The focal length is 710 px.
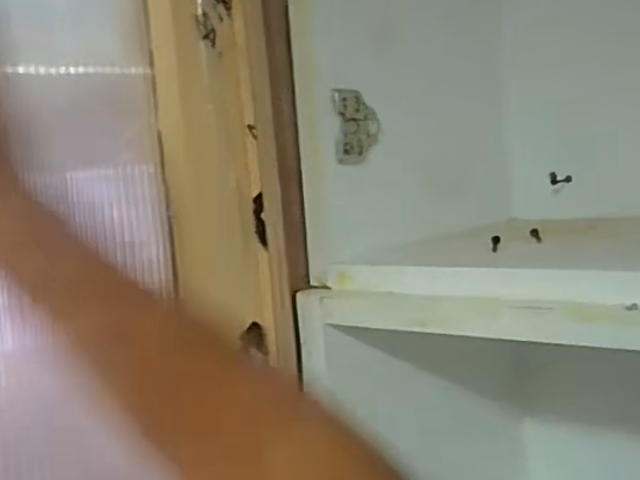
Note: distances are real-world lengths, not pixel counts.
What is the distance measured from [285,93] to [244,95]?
51 mm

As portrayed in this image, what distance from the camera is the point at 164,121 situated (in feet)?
1.50

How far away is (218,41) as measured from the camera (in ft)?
1.53

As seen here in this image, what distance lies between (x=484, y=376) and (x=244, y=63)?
0.47 m

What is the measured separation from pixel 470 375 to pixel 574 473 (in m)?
0.15

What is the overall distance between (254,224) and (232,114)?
0.07 metres

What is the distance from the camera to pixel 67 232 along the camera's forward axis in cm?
27.4

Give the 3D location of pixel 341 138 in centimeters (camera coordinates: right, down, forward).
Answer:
(1.6, -7.4, 52.2)

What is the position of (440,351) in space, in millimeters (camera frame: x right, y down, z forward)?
(133, 124, 785)

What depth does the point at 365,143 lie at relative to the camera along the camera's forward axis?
540 millimetres

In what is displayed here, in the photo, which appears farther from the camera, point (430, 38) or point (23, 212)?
point (430, 38)

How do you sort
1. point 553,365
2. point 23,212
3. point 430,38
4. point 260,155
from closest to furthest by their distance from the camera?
point 23,212 → point 260,155 → point 430,38 → point 553,365

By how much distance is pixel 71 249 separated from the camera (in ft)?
0.90

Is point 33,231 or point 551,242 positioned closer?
point 33,231

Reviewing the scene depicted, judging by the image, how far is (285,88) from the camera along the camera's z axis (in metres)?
0.52

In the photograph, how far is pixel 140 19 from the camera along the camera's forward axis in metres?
0.45

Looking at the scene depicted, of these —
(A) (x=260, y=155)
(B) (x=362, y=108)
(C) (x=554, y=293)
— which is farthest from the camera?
(B) (x=362, y=108)

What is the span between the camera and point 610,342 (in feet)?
1.25

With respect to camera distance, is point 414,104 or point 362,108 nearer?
point 362,108

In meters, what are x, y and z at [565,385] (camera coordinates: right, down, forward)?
(0.264, 0.157, 0.755)

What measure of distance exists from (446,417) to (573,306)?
1.070 ft

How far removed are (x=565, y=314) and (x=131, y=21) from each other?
31.0cm

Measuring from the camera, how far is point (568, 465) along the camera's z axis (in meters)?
0.76
